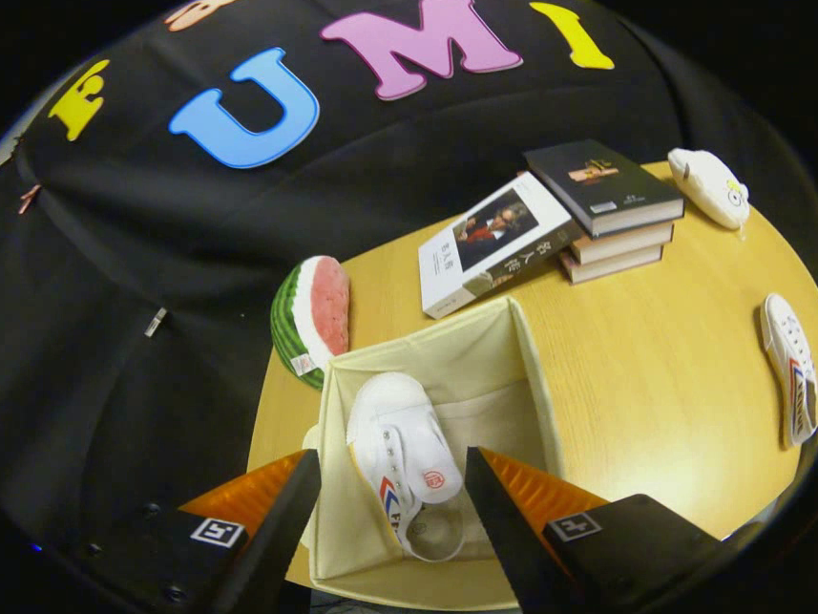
Would you mind estimating how wide the watermelon slice @ (307,315) is?
Options: 13.6 centimetres | 26.9 centimetres | 6.9 centimetres
=> 13.6 centimetres
How far is the storage box @ (469,356) from the watermelon slice @ (307,315)?
Options: 20.0 centimetres | 29.2 centimetres
=> 29.2 centimetres
Which is more close to camera, the storage box @ (469,356) or the watermelon slice @ (307,315)?
Options: the storage box | the watermelon slice
=> the storage box
